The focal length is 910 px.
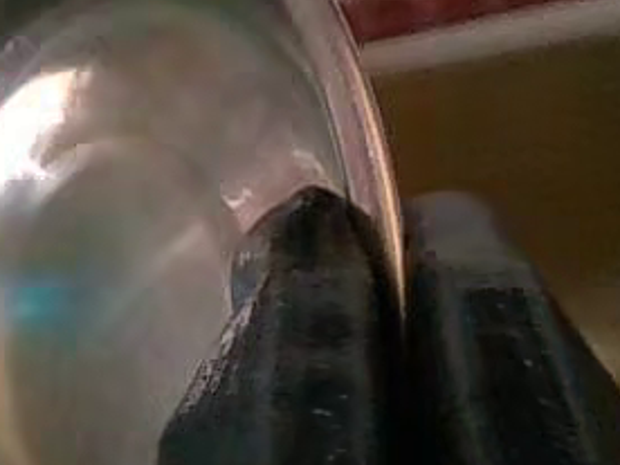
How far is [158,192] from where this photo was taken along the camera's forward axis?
0.155 m

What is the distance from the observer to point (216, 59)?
0.141m

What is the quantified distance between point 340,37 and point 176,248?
0.072m

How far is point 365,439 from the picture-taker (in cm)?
6.3

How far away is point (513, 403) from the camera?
6.5 centimetres

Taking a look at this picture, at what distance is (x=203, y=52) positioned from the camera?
0.143 m

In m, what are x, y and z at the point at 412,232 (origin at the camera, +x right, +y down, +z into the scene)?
(0.010, 0.000, 0.086)

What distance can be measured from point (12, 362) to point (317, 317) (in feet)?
0.423

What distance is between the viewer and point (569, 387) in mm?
67

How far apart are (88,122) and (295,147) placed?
0.055m

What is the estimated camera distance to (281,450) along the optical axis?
6.1 cm

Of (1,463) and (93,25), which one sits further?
(1,463)

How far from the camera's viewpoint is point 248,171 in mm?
138

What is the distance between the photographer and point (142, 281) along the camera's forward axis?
15.7 centimetres

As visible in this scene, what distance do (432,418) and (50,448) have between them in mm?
125

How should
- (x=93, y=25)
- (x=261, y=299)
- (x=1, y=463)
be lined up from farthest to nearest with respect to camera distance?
(x=1, y=463), (x=93, y=25), (x=261, y=299)

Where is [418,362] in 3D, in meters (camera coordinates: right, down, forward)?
(0.009, 0.010, 0.074)

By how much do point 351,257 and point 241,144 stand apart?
2.42 inches

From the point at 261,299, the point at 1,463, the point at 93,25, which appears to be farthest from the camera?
the point at 1,463

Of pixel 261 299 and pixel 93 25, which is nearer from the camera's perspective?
pixel 261 299

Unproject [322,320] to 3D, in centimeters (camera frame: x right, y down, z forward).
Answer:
(0.1, 0.7, 7.2)

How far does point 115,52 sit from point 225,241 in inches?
1.70
